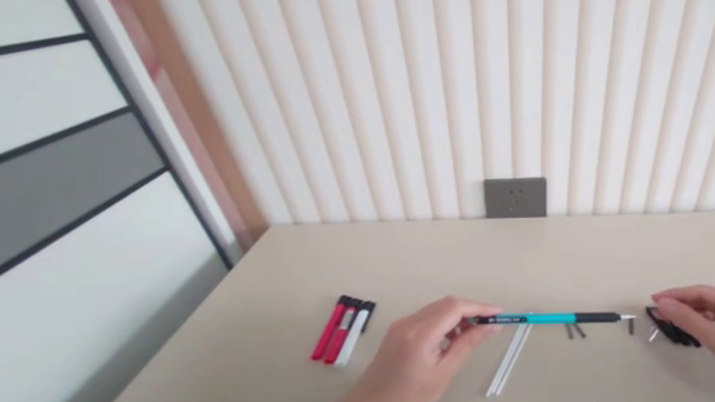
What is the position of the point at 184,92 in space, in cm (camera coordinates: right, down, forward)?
(-19.1, -16.9, 57.9)

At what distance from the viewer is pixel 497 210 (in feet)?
1.998

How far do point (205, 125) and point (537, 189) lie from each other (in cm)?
42.8

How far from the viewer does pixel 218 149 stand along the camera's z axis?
63.9 centimetres

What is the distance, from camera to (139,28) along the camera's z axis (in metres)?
0.515

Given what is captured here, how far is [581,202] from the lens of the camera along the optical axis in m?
0.580

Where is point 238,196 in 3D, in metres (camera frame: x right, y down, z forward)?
(-0.150, -0.014, 0.702)

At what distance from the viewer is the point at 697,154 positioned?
0.469 meters

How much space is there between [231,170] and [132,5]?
0.886 feet

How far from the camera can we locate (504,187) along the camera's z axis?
57.7 centimetres

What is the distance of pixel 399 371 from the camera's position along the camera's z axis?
368mm

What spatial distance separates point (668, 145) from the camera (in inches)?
18.61

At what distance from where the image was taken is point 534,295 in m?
0.474

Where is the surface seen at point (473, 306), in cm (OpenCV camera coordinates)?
(9.4, 11.6, 37.4)
